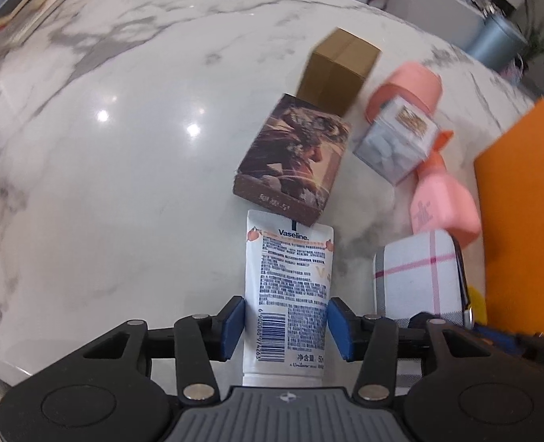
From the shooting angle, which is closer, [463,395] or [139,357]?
[463,395]

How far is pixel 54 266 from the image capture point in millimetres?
154

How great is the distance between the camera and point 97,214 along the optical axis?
0.570 feet

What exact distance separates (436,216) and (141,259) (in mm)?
190

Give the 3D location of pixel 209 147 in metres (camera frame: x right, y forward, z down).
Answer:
(-0.045, 0.209, -0.053)

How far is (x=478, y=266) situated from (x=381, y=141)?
143 millimetres

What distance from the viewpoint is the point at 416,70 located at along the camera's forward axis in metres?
0.226

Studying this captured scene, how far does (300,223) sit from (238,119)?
103 millimetres

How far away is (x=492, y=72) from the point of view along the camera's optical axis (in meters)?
0.418

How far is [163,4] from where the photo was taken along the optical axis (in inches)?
11.27

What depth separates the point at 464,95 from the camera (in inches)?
12.99

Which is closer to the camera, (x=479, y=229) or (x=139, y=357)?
(x=139, y=357)

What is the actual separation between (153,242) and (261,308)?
80 mm

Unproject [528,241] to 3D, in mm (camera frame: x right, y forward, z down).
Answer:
(204, 171, 13)

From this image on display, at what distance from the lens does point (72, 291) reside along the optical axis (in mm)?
151

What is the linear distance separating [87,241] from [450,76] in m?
0.475

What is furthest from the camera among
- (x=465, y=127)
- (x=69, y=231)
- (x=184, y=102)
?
(x=465, y=127)

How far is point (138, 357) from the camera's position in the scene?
0.072m

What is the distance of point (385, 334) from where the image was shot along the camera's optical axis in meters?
0.085

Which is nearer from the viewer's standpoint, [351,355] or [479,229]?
[351,355]

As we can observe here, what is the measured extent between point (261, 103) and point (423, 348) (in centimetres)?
21.6

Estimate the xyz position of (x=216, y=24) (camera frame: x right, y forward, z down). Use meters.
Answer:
(-0.065, 0.278, -0.220)

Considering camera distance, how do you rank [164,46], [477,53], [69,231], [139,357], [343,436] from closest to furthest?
1. [343,436]
2. [139,357]
3. [69,231]
4. [164,46]
5. [477,53]
